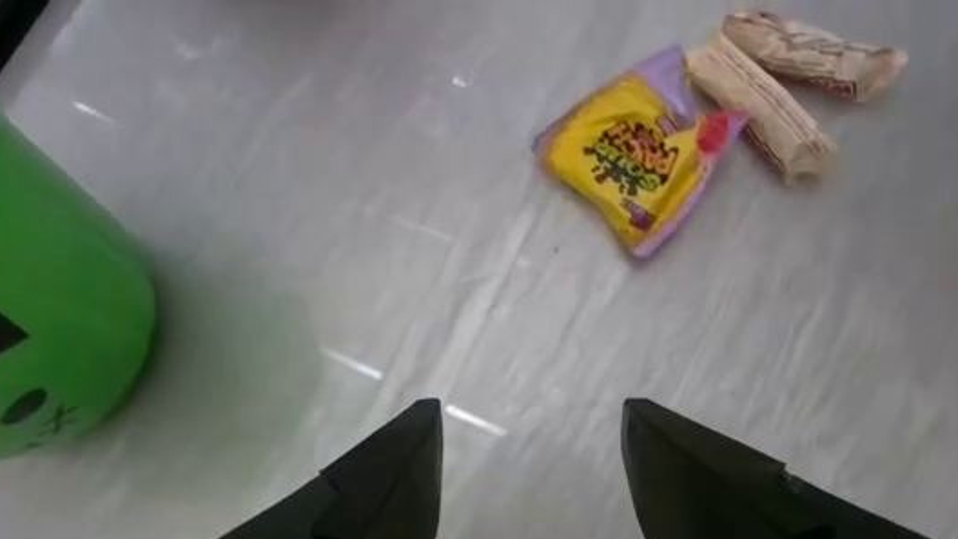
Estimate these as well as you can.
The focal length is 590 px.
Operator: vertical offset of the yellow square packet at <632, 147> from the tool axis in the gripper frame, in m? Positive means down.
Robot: -0.043
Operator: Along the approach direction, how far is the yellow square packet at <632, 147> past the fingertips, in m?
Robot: 0.183
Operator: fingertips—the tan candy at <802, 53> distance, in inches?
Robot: 10.1
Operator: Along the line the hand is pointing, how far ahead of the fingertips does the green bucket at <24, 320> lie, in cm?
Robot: 6.8
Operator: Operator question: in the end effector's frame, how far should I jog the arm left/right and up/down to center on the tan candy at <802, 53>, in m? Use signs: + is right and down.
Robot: (0.138, -0.085)
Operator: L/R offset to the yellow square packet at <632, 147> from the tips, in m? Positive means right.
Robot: 0.059
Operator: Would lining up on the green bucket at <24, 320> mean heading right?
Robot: no
